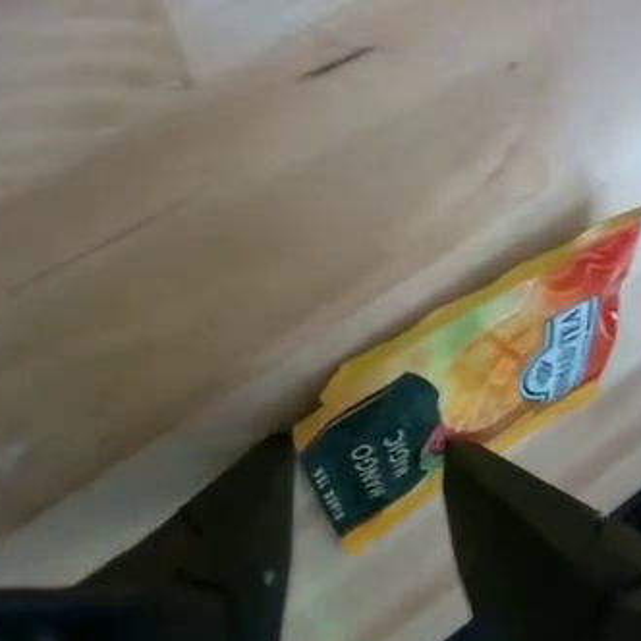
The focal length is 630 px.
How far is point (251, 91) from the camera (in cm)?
6.6
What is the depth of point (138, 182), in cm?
6.6
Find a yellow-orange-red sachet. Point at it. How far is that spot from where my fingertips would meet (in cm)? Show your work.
Where the fingertips would meet: pixel (374, 463), depth ≈ 11.0 cm
Yellow-orange-red sachet: pixel (485, 371), depth ≈ 11.6 cm
Forward = object depth - fingertip depth = 11.6 - 11.0 = 0.6 cm
Right of the fingertips ≈ 2.1 cm
Down from the fingertips ≈ -1.6 cm
Straight-line distance = √(forward² + right² + down²) = √(0.6² + 2.1² + (-1.6)²) = 2.7 cm
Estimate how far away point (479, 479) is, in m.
0.088
